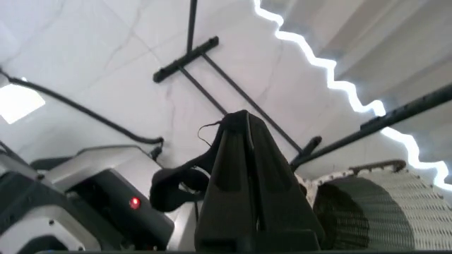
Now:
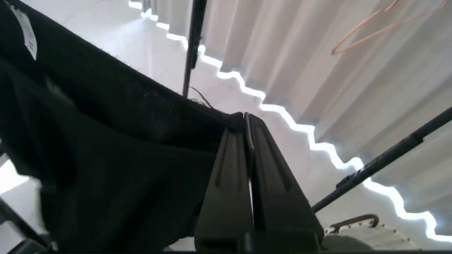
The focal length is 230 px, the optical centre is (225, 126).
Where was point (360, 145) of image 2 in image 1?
[385, 88]
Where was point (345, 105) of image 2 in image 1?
[381, 37]
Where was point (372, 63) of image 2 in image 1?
out of view
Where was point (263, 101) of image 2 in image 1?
[280, 28]
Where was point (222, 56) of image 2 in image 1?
out of view
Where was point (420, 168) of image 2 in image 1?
[451, 116]
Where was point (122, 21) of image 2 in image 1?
out of view
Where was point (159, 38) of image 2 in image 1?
out of view
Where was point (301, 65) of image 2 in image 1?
out of view
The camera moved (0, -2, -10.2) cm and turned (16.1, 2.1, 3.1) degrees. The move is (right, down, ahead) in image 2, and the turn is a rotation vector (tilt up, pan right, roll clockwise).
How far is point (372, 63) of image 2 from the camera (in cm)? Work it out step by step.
Same point in image 1: out of view, so can't triangulate
Depth by eye: about 101.1 cm
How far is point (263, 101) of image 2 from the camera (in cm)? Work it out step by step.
Same point in image 1: (280, 28)
Lens distortion: small
Without the rotation = (280, 28) rotated by (-16.1, -2.1, -3.1) degrees = (264, 96)
Parallax in y = 96 - 101 = -5 px, too small to triangulate
Depth by eye: about 150.1 cm
